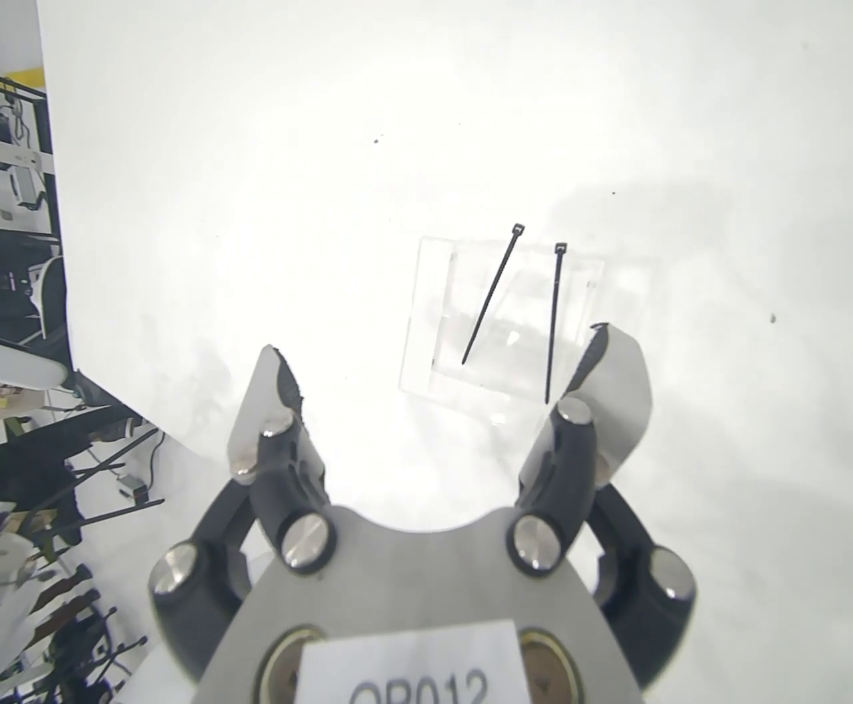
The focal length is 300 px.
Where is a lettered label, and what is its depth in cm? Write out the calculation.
Pixel: (406, 662)
Edges: (300, 661), (522, 661)
Span in the image = 522 − 300 = 222 px
True span ≈ 3.3 cm
Distance = focal length × true span / span in the image = 300 × 3.3 / 222 = 4.5 cm
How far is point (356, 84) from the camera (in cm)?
20.6
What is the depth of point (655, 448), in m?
0.17
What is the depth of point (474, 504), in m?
0.21
